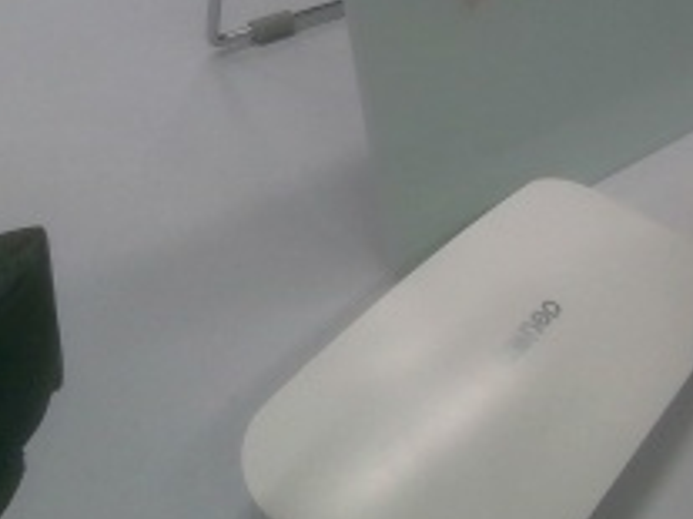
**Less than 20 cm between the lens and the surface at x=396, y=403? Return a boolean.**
True

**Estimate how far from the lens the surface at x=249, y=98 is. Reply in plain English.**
The surface at x=249, y=98 is at a depth of 27.5 cm.

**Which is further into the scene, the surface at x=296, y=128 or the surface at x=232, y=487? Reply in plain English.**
Of the surface at x=296, y=128 and the surface at x=232, y=487, the one with the larger depth is the surface at x=296, y=128.

